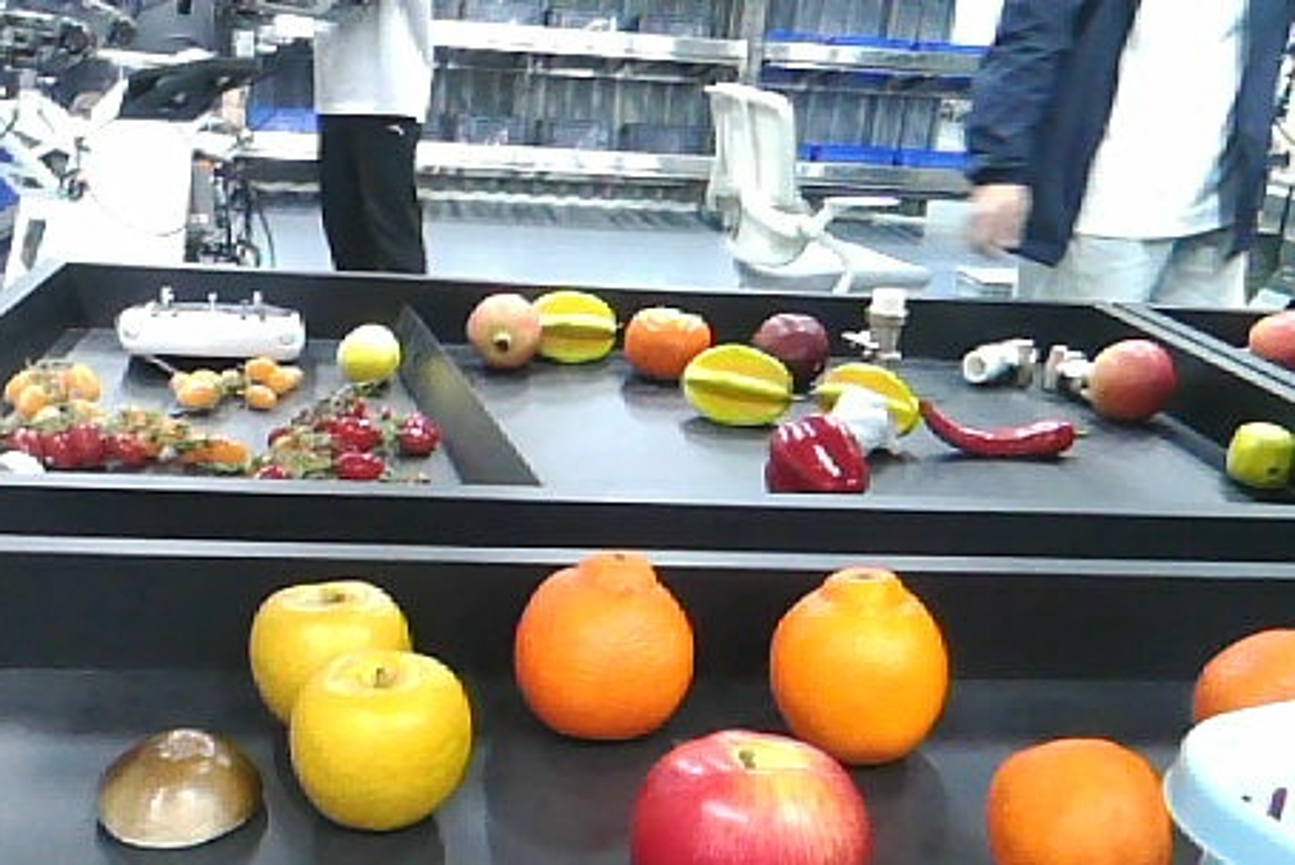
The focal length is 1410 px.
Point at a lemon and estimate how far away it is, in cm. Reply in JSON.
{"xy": [383, 726], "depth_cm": 62.8}
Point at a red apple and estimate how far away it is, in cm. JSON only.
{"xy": [751, 820], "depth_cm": 54.5}
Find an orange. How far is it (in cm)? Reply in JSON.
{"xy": [860, 663], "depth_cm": 71.4}
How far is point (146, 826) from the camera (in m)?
0.634
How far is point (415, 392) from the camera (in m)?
1.385
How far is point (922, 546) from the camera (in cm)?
94.7
